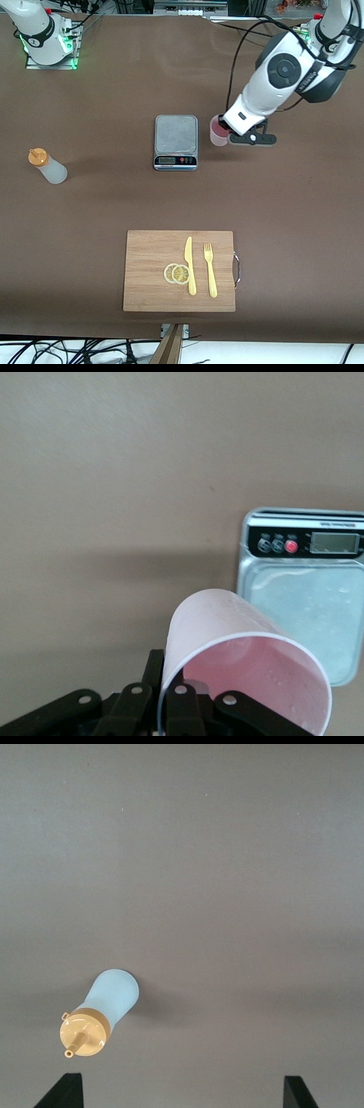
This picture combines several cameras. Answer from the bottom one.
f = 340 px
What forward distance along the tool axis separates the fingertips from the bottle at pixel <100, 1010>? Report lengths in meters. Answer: Close to 0.238m.
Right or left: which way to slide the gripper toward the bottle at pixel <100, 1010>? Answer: Left, no doubt.
